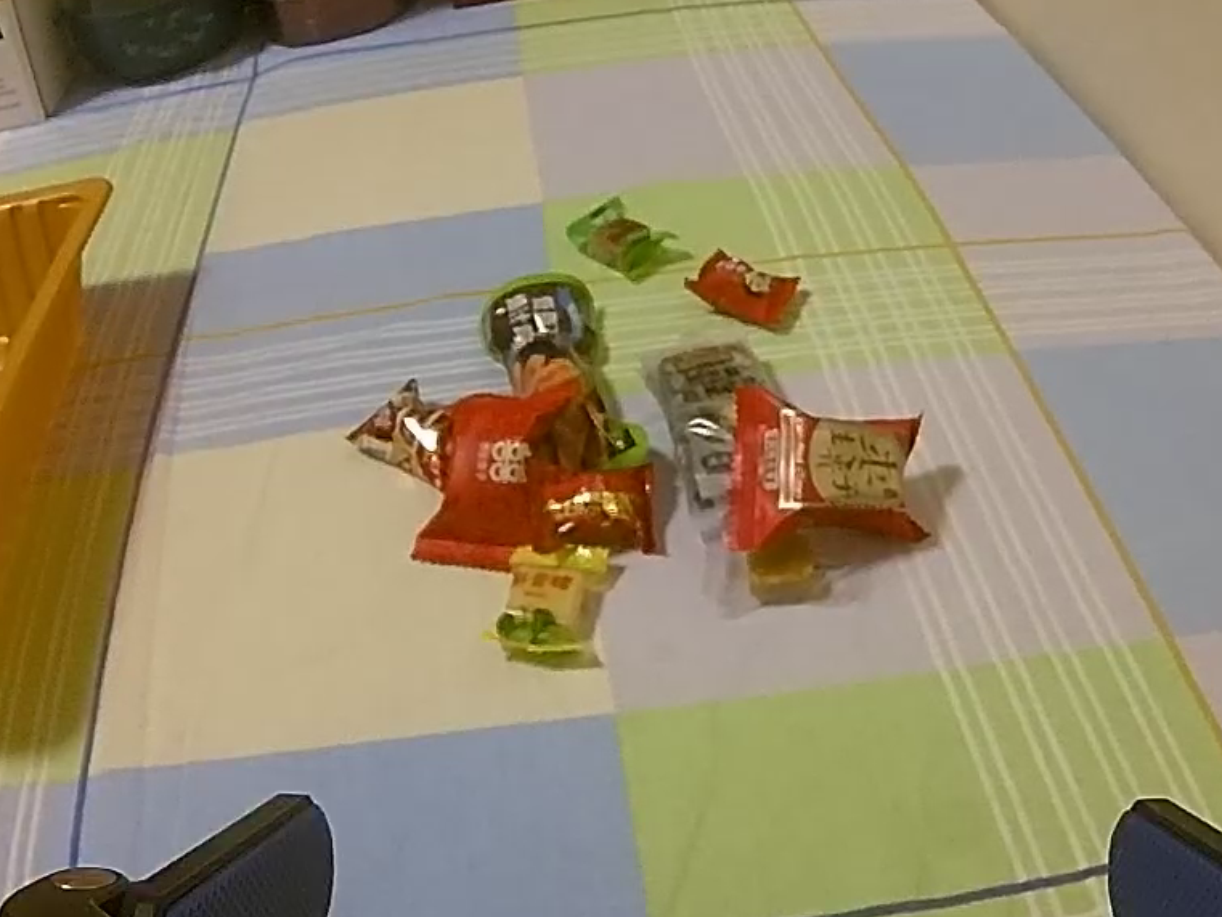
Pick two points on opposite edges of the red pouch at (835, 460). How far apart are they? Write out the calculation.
Physical span ≈ 5.5 cm
Edge pixels: (733, 468), (906, 456)
Span in pixels = √((906 − 733)² + (468 − 456)²) = 173 px
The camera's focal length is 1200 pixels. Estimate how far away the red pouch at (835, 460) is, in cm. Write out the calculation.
Depth = focal length × physical span / span in pixels = 1200 × 5.5 / 173 = 38.2 cm
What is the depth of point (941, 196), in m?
0.545
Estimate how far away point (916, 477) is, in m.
0.415
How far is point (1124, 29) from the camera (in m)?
0.549
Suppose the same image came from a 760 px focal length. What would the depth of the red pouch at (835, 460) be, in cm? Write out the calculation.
Depth = focal length × physical span / span in pixels = 760 × 5.5 / 173 = 24.2 cm
